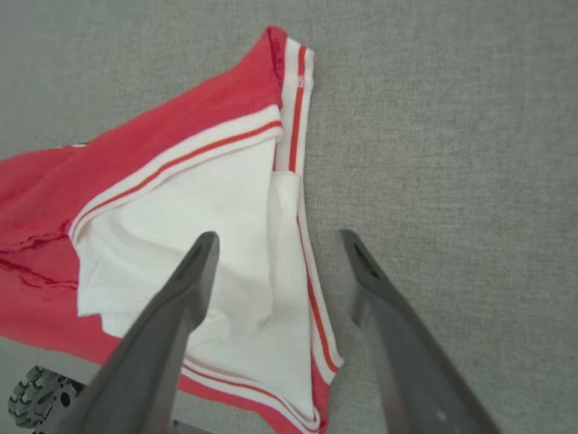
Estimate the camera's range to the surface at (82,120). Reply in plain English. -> 21.1 cm, roughly.
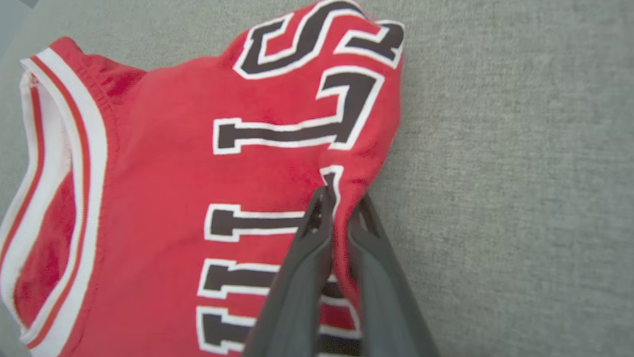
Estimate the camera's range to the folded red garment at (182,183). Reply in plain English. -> 11.9 cm, roughly.
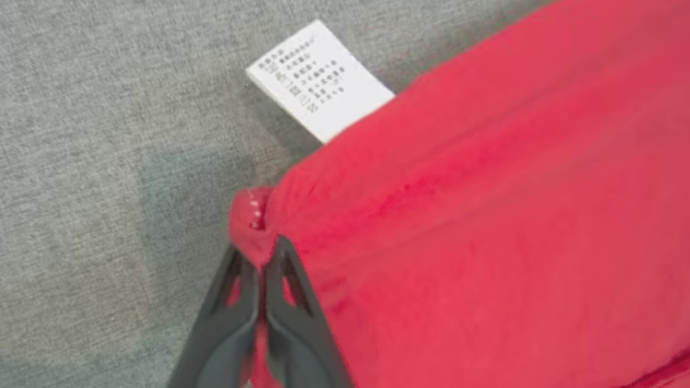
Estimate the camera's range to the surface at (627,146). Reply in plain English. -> 21.5 cm, roughly.
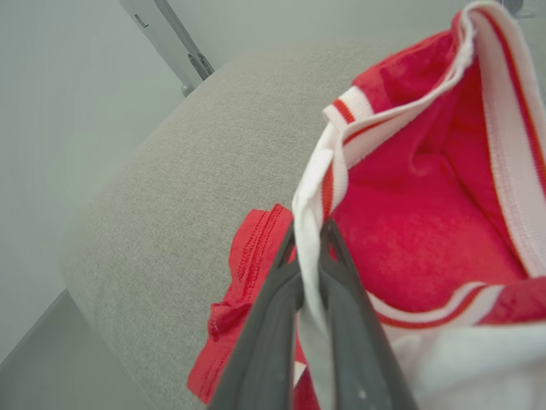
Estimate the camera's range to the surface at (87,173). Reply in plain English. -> 86.9 cm, roughly.
